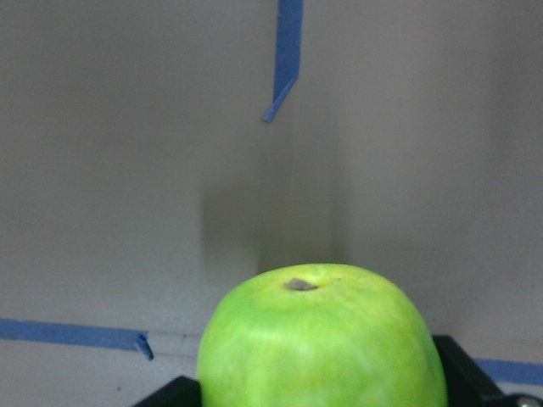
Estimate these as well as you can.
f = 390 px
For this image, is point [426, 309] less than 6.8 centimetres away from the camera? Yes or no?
No
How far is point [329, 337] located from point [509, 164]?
~10.1 centimetres
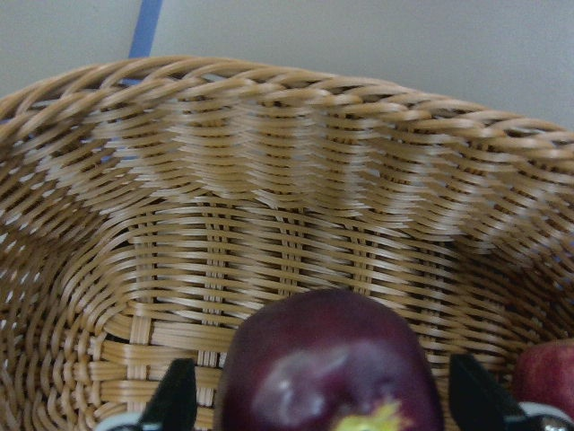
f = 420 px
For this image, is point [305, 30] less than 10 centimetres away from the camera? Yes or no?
No
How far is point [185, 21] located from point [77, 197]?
~10.5 centimetres
